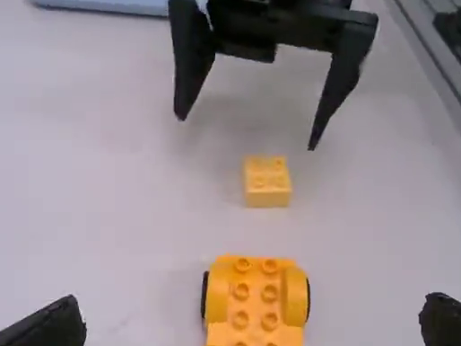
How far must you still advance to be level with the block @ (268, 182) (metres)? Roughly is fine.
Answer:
approximately 0.16 metres
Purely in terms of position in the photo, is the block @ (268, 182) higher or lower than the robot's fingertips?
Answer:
higher
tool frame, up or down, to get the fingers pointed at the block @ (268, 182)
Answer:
down
